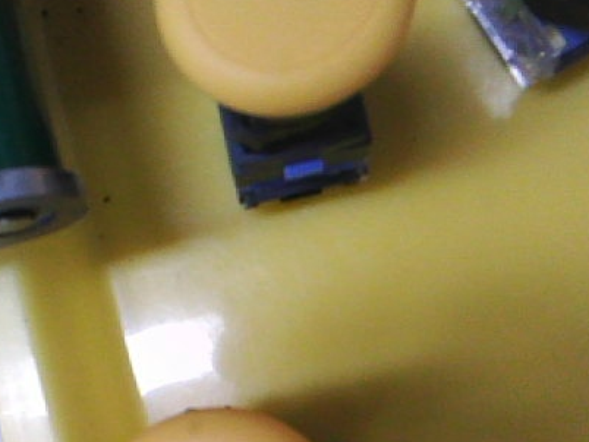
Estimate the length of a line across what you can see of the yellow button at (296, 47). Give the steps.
Real span: about 3.4 cm
Edge pixels: (167, 47), (399, 47)
Span in the image = 399 - 167 = 232 px
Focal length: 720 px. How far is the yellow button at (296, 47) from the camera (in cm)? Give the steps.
Distance = focal length * real span / span in the image = 720 * 3.4 / 232 = 10.6 cm
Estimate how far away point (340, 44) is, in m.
0.105
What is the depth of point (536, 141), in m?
0.174
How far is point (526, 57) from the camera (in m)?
0.167
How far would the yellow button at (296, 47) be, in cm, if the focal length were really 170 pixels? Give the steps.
Distance = focal length * real span / span in the image = 170 * 3.4 / 232 = 2.5 cm
